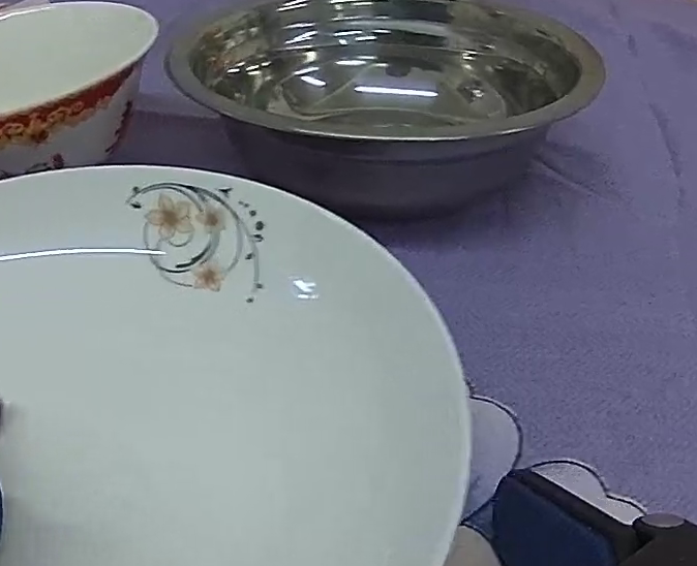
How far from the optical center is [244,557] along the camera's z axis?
131 millimetres

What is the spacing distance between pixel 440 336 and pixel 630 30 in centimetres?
33.1

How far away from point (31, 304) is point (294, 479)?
82 mm

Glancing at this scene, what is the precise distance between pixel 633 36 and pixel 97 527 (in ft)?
1.228

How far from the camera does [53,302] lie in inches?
7.00

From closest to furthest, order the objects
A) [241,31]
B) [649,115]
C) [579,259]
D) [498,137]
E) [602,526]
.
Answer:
[602,526], [498,137], [579,259], [241,31], [649,115]

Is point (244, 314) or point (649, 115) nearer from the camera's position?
point (244, 314)

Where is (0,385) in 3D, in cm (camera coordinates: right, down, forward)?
(-7.7, 2.3, 15.9)

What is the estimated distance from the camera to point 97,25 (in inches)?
10.71

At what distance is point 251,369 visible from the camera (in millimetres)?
162

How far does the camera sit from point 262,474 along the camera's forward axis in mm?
145

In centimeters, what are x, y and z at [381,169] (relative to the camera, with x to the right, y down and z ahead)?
(0.9, -3.1, 21.0)

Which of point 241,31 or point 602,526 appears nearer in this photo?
point 602,526

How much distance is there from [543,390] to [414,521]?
0.076 metres

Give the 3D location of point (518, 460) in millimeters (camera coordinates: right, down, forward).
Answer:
(39, 39, 167)

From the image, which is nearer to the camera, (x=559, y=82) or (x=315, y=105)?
(x=559, y=82)

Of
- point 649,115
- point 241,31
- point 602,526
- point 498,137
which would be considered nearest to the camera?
point 602,526

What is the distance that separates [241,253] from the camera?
0.580 feet

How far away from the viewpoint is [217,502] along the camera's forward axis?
14.1 centimetres

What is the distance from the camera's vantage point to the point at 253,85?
10.54 inches

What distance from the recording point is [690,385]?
0.604ft

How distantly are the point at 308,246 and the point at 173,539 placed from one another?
70 mm

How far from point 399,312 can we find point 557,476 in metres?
0.053
